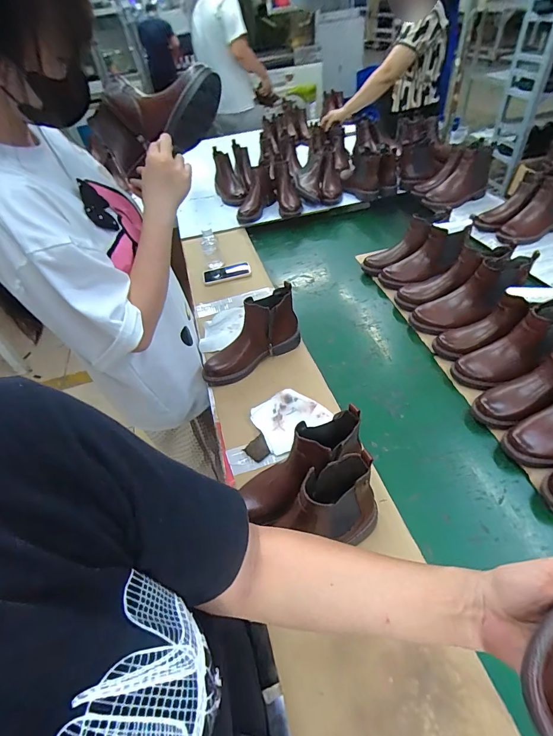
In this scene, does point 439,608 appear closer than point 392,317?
Yes

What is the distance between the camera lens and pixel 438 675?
45.2 centimetres

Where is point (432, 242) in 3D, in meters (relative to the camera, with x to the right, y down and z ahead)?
(0.431, -0.348, 1.004)

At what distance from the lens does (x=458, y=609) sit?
12.07 inches

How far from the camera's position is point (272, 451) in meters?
0.69

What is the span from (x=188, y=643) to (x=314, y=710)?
0.32 m

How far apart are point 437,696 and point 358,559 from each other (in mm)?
264

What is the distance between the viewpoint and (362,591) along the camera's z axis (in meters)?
0.33

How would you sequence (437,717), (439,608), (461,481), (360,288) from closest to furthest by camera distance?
1. (439,608)
2. (437,717)
3. (461,481)
4. (360,288)

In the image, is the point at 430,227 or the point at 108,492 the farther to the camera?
the point at 430,227

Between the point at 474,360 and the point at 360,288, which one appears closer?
the point at 474,360

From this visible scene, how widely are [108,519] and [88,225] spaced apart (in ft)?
1.79

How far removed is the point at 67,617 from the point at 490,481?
2.201ft

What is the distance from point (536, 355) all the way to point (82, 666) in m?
0.84

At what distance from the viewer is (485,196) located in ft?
4.39

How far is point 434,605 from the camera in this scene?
313mm

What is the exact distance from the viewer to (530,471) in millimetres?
649

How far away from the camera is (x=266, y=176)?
4.976 feet

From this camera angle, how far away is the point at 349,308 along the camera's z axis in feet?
3.38

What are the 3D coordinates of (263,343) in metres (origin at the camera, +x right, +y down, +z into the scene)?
(-0.029, -0.056, 0.822)

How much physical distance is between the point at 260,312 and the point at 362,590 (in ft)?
1.85

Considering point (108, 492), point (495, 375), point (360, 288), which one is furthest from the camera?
point (360, 288)

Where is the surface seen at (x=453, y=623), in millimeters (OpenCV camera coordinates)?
(148, 215, 306)
